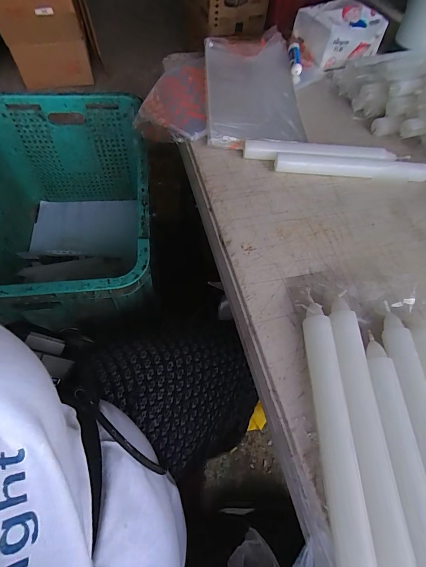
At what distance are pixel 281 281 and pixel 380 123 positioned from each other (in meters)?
0.306

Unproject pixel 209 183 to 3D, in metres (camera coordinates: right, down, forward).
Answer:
(-0.004, -0.119, 0.378)

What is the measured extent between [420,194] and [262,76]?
0.286 meters

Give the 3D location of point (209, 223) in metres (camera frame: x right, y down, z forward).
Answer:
(-0.004, -0.069, 0.367)

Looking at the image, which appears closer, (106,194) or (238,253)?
(238,253)

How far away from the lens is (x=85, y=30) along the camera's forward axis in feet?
5.824

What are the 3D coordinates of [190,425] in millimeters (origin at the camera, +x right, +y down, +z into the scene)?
(-27, 172, 386)

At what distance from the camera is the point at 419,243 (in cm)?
35.1

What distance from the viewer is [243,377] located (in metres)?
0.454

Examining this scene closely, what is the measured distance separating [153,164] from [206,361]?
0.987 m

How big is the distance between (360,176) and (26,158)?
2.649 ft

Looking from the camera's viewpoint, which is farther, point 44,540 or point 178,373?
point 178,373

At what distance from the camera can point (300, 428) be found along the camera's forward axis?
24.0 centimetres

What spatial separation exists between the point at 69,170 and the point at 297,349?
2.718 feet

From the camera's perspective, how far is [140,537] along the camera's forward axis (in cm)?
21.4

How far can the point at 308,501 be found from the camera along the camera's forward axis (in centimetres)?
22.4

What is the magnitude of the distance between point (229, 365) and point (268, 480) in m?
0.603

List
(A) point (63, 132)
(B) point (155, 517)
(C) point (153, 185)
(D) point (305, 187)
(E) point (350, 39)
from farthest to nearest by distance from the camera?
(C) point (153, 185) → (A) point (63, 132) → (E) point (350, 39) → (D) point (305, 187) → (B) point (155, 517)

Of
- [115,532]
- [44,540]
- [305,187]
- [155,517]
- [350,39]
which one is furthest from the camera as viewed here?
[350,39]

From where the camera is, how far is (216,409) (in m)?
0.413

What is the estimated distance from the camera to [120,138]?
2.633 feet

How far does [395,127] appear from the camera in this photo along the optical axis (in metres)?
0.438

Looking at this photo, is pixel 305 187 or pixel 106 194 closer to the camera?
pixel 305 187
